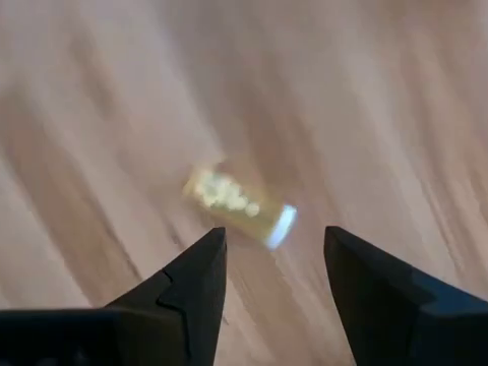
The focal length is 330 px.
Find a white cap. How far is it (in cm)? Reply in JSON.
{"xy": [289, 214], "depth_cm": 20.9}
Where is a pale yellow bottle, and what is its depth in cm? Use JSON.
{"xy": [246, 207], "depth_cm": 20.9}
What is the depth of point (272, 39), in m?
0.187
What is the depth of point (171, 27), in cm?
18.9
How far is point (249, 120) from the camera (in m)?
0.198
